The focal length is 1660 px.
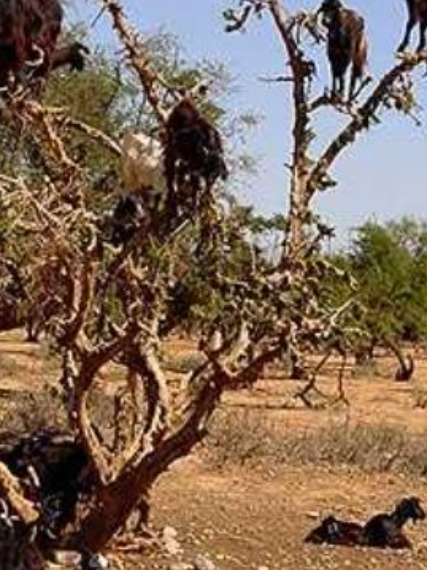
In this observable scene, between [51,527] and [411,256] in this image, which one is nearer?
[51,527]

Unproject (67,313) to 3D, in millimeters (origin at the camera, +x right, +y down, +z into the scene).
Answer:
(-1067, 209, 12112)

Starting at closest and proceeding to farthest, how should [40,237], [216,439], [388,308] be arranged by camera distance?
[40,237] → [216,439] → [388,308]

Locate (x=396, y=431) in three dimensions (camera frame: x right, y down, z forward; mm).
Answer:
(2642, 2112, 24117)

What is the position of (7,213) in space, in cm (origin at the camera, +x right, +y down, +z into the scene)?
(-139, -48, 1113)

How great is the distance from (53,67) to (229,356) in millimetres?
2501

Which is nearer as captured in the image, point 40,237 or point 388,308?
point 40,237

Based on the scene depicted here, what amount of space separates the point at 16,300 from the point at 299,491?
21.4 feet

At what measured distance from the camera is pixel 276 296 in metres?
12.0

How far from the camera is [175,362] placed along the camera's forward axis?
3781cm

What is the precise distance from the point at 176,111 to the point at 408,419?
21006mm

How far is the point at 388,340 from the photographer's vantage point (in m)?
42.7

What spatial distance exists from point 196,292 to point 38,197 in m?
4.55

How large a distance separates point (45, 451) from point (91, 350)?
1221 millimetres

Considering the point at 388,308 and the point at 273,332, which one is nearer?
the point at 273,332

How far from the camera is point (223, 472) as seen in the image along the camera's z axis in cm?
1878

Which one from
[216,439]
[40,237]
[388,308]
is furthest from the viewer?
[388,308]

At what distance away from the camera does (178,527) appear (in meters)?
14.4

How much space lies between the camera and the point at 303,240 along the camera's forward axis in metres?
12.5

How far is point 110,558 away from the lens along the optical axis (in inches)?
491

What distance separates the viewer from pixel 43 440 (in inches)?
520

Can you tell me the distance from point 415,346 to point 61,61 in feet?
145

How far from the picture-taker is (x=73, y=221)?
11.5 metres
